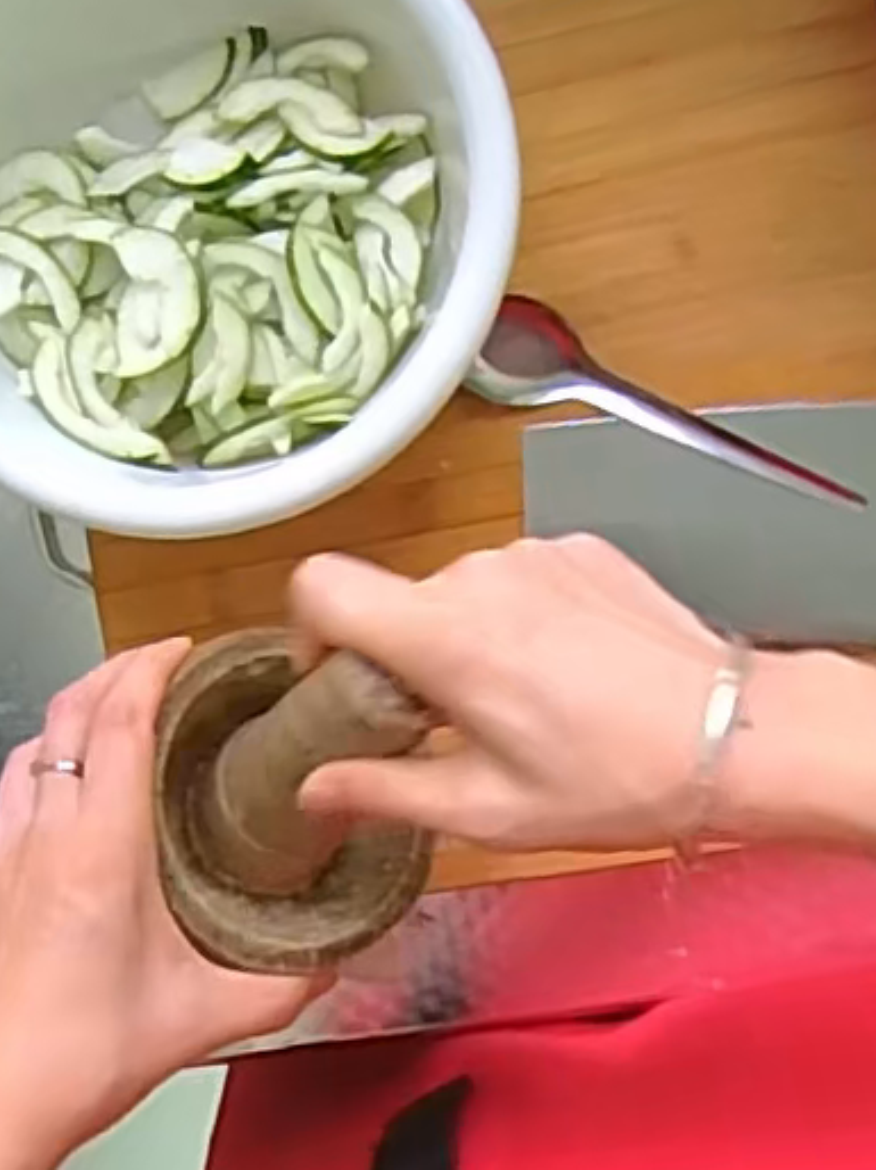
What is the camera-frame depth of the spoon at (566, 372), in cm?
47.5
